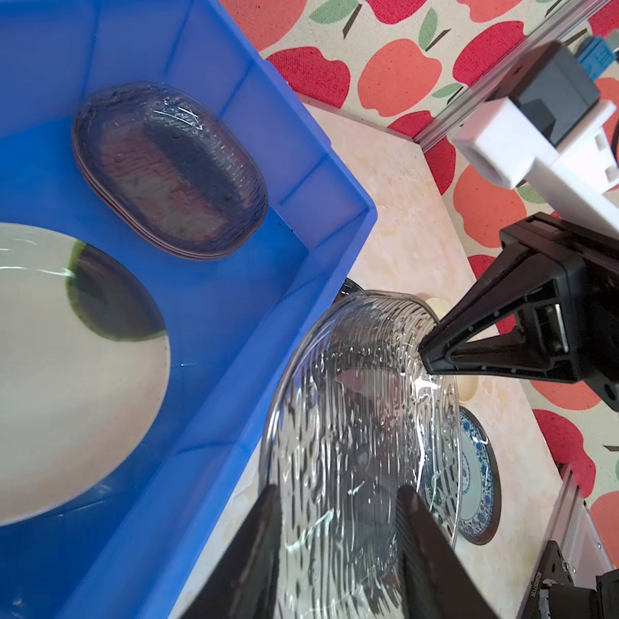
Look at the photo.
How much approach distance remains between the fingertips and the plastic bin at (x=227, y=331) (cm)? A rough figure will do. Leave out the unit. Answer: 20
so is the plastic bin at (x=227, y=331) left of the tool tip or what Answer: Yes
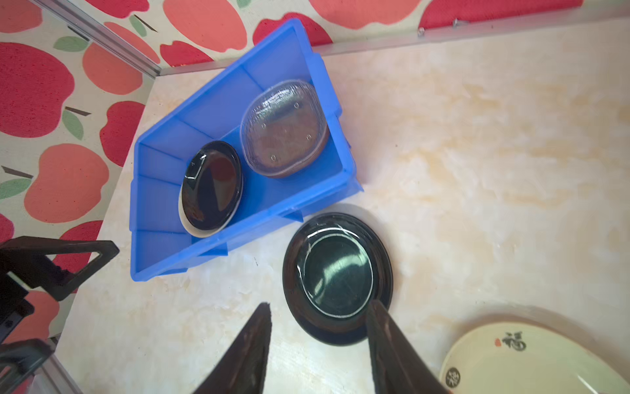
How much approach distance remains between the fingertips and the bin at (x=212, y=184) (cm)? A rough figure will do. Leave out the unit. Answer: 31
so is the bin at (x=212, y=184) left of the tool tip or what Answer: Yes
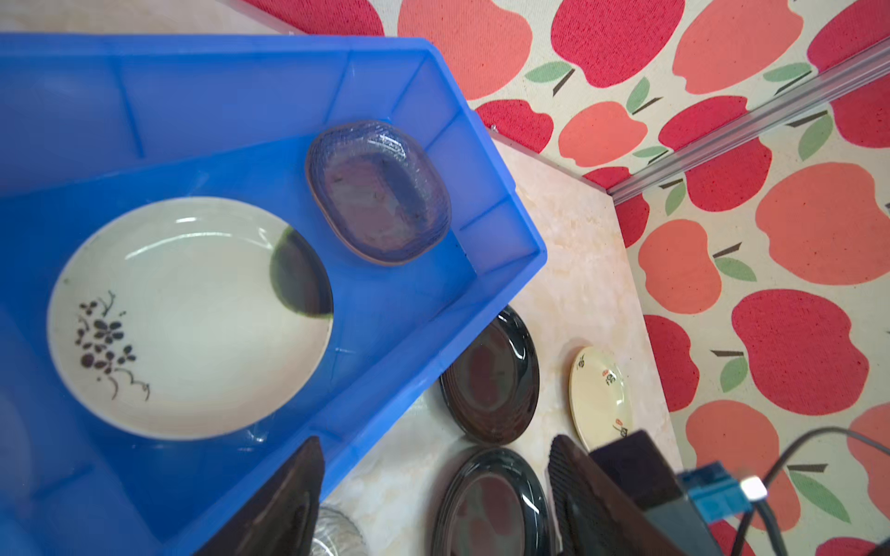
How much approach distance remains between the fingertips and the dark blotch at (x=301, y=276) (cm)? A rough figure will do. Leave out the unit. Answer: 17
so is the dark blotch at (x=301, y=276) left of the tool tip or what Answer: Yes
